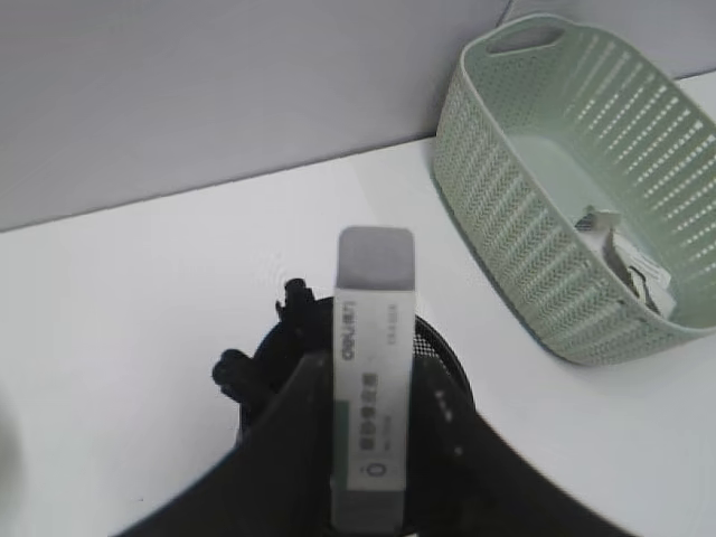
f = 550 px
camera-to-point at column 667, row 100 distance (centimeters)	34
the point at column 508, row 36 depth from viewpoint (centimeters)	32
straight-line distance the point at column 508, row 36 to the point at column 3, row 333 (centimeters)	29
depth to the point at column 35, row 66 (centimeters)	22
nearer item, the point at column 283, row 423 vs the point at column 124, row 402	point at column 283, row 423
